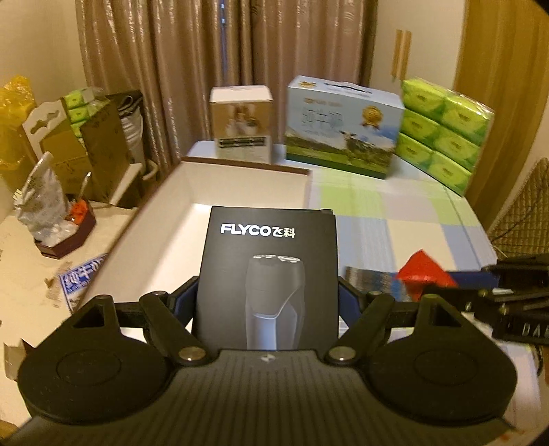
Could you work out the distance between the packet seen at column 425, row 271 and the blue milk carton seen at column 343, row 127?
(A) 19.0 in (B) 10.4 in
A
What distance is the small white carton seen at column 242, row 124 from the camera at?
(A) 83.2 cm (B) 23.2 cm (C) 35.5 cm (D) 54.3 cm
D
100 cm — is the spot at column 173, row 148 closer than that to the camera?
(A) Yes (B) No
B
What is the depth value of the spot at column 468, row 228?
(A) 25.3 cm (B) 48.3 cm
B
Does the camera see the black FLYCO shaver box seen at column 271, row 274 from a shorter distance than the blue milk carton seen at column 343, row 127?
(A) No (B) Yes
B
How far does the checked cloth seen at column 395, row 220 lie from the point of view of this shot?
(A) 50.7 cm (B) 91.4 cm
A
